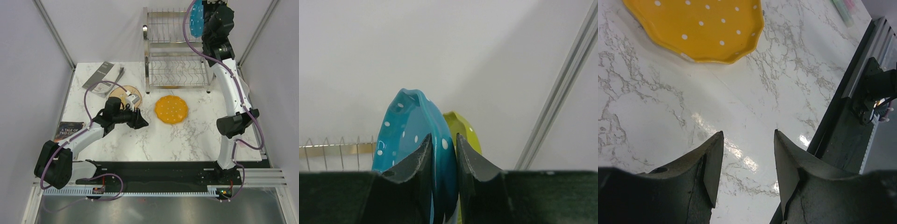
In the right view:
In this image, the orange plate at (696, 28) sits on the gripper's left.
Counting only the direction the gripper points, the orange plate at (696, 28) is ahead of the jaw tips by 172 mm.
